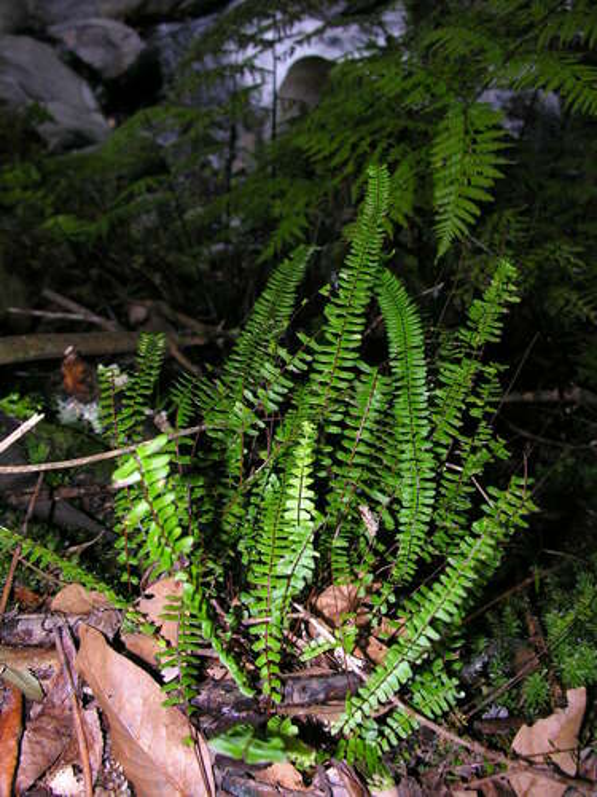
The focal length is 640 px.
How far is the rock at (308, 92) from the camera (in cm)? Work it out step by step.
Endpoints: (316, 55), (283, 122)
Actual size ≈ 16.4 cm
Size in the image = sqrt((316 - 283)^2 + (122 - 55)^2) = 75 px
Distance from the camera = focal length * actual size / size in the image = 640 * 16.4 / 75 = 139.9 cm
